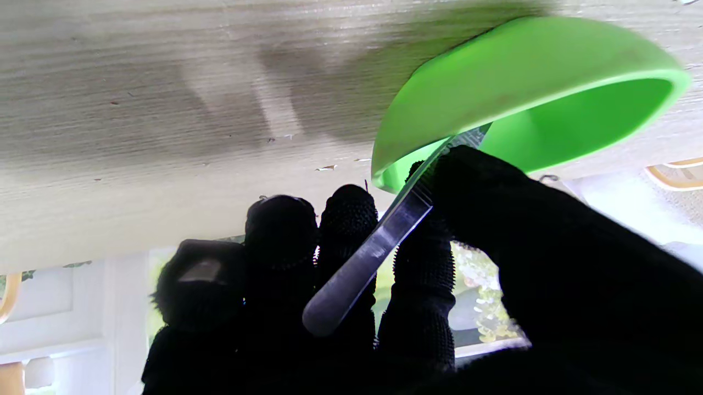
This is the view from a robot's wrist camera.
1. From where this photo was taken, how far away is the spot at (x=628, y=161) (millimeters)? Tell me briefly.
395 mm.
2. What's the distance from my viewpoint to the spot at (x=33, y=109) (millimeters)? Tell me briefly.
Depth: 99 mm.
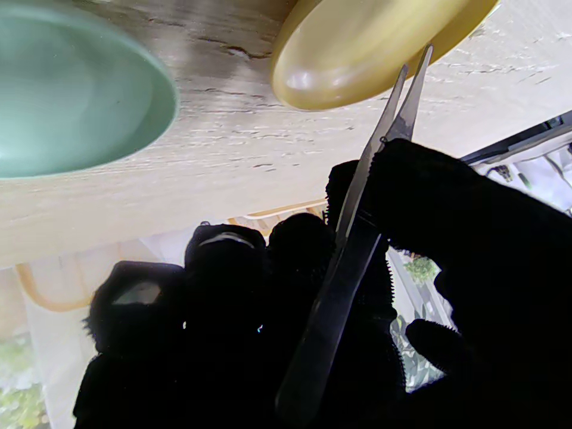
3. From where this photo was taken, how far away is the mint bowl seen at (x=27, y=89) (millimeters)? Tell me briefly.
116 mm.
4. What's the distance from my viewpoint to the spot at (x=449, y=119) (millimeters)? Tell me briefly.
Depth: 372 mm.
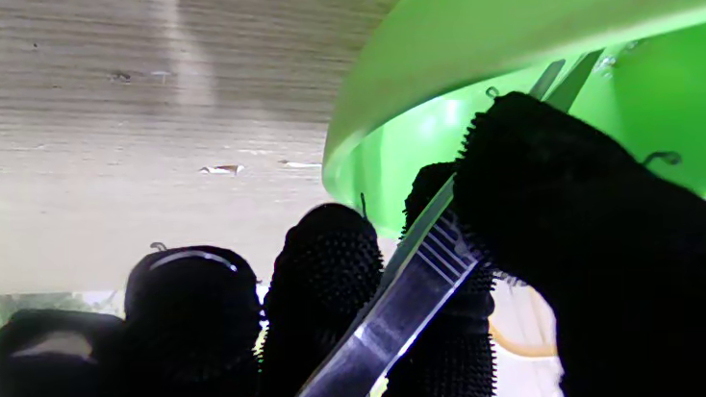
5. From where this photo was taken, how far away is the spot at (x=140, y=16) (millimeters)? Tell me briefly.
110 mm.
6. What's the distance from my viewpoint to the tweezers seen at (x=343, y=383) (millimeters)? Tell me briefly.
Depth: 94 mm.
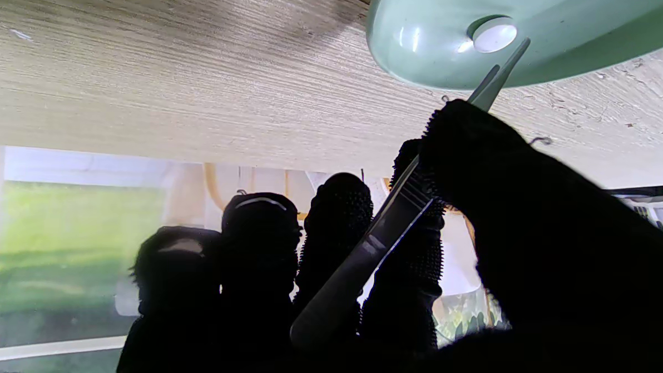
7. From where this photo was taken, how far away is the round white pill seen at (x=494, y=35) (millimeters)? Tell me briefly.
110 mm.
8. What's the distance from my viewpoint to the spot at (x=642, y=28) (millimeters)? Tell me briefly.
Depth: 101 mm.
